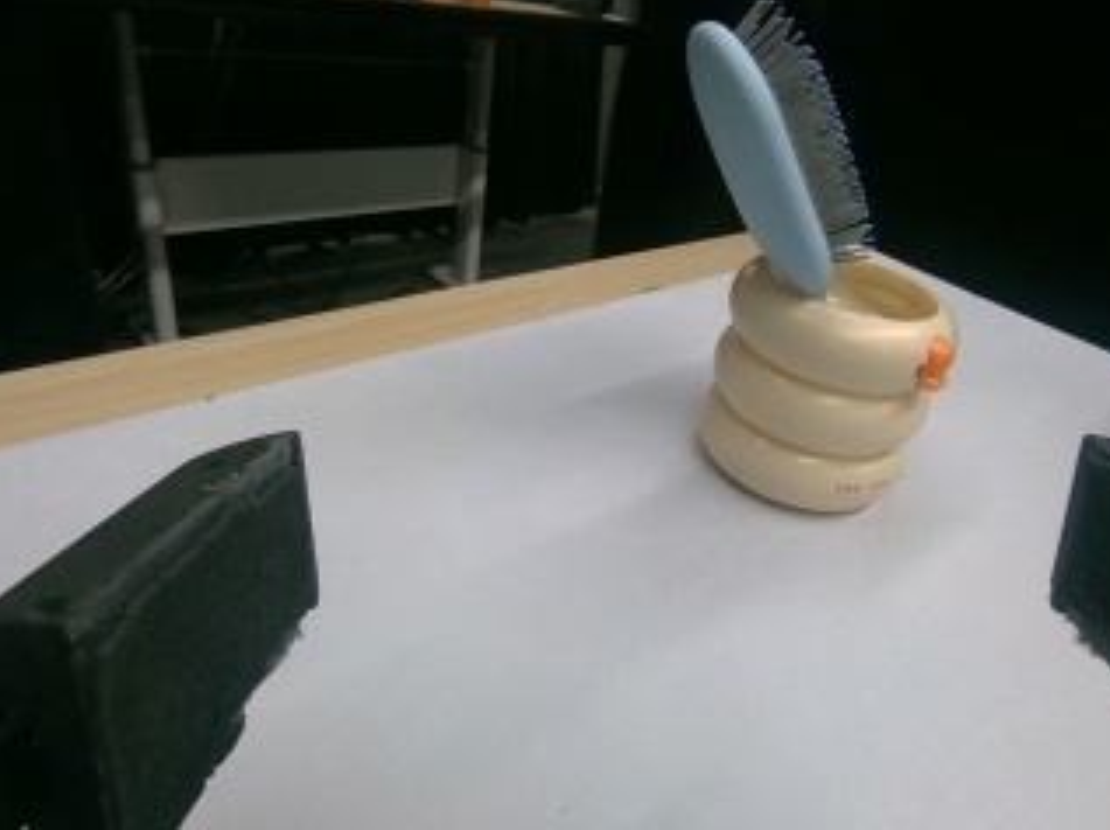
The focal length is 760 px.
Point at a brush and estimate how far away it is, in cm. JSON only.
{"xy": [761, 96], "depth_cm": 26.9}
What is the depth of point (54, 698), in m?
0.054
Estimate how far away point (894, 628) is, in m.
0.305
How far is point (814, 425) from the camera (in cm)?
33.0
